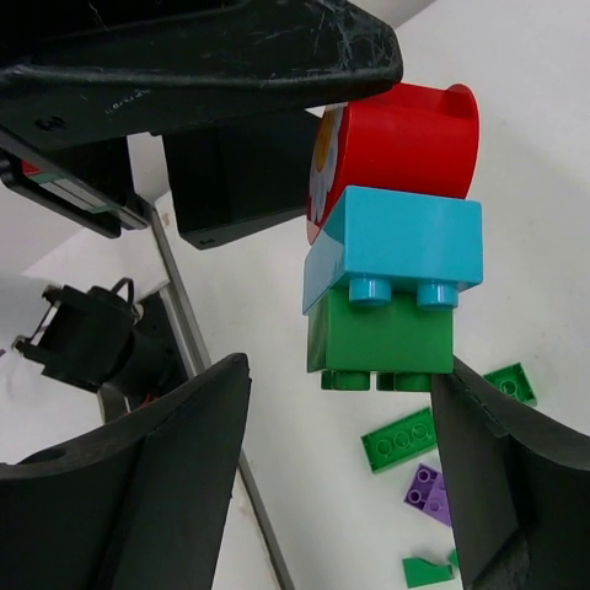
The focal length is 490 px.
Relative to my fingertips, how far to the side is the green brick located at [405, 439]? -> 4.5 centimetres right
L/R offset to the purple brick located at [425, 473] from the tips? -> 5.8 centimetres right
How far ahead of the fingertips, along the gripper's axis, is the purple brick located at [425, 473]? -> 5.2 centimetres
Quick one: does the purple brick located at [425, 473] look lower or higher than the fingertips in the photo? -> lower
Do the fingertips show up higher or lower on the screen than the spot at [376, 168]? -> lower
